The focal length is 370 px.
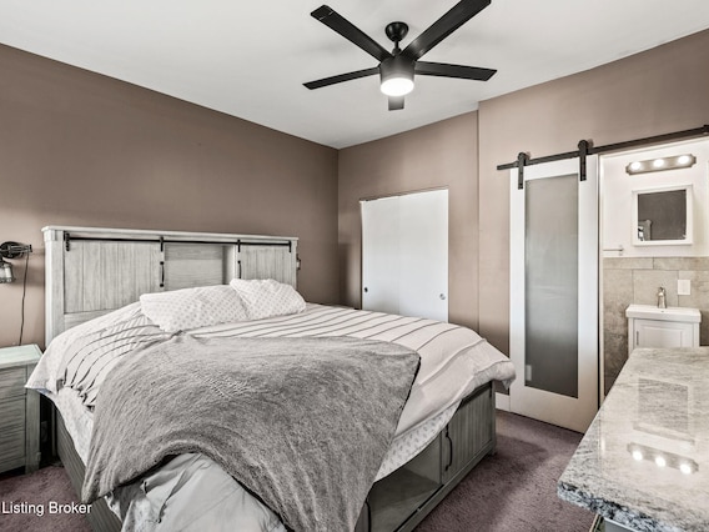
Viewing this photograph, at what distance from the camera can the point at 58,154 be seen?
274cm

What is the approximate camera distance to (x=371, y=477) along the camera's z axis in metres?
1.35

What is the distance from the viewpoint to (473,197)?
12.3 ft

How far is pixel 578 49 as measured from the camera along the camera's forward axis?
8.78ft

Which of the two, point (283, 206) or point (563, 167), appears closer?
point (563, 167)

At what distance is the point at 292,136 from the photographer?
441cm

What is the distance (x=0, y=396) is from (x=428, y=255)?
3.63 m

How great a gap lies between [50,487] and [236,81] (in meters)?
3.14

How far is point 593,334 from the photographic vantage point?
9.61 feet

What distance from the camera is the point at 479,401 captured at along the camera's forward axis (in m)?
2.37

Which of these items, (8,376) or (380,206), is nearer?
(8,376)

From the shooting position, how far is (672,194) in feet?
11.4

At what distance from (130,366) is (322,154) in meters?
3.77

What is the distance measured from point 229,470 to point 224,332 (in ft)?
4.71

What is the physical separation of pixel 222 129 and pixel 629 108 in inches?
140

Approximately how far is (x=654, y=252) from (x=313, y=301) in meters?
3.61

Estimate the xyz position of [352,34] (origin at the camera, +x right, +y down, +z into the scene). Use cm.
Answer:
(-1, -122, 193)

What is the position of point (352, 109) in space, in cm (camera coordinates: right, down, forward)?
(-2, -157, 366)

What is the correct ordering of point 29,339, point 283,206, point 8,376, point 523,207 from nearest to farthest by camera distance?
point 8,376 → point 29,339 → point 523,207 → point 283,206

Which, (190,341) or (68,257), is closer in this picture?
(190,341)

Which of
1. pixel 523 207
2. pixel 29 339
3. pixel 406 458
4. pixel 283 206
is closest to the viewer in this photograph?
pixel 406 458

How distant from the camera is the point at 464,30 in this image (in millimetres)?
2436

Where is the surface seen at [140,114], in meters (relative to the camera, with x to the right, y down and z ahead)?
(-1.86, -1.32, 3.16)
